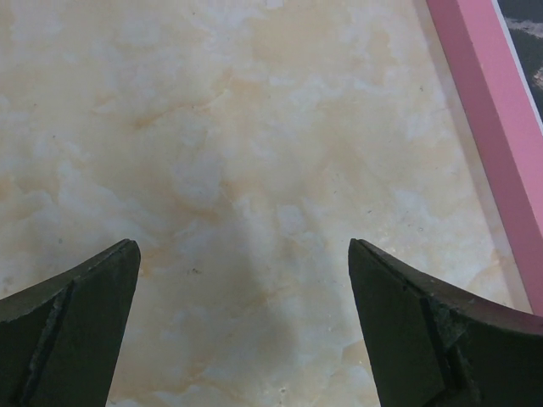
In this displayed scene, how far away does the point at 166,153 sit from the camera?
18.7 centimetres

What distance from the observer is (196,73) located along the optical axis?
198 mm

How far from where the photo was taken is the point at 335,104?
206 millimetres

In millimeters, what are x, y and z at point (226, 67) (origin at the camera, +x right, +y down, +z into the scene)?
(-25, -75, 201)

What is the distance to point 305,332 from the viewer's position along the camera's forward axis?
0.180 meters

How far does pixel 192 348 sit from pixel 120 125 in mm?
118

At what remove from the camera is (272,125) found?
0.198m

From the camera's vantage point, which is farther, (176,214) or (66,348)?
(176,214)

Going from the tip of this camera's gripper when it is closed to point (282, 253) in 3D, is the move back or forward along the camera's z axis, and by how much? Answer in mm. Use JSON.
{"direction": "forward", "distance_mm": 37}

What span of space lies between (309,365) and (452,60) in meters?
0.186

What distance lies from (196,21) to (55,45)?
7.8 centimetres

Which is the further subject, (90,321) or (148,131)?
(148,131)

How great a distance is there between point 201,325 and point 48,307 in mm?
102

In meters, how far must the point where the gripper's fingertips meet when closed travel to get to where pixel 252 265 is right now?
0.036

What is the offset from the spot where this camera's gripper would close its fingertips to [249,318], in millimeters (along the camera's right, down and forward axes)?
(1, 37, 29)

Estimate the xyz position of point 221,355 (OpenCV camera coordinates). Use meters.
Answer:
(-0.024, 0.072, 0.172)

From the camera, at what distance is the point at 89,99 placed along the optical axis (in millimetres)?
187

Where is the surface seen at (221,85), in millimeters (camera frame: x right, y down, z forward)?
(-28, -65, 199)

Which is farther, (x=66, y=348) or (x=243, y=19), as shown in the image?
(x=243, y=19)

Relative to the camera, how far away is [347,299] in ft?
0.611

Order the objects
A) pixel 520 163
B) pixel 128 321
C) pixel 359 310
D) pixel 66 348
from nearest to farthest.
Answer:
1. pixel 66 348
2. pixel 359 310
3. pixel 128 321
4. pixel 520 163

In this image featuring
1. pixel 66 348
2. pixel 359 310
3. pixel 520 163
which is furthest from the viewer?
pixel 520 163

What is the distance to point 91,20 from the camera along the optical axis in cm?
19.5

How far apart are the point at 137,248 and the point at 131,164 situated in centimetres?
5.7

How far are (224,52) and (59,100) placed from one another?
0.303 feet

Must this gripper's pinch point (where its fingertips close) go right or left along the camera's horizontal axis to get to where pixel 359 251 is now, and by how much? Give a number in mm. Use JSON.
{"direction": "right", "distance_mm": 45}

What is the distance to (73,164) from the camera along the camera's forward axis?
179 mm
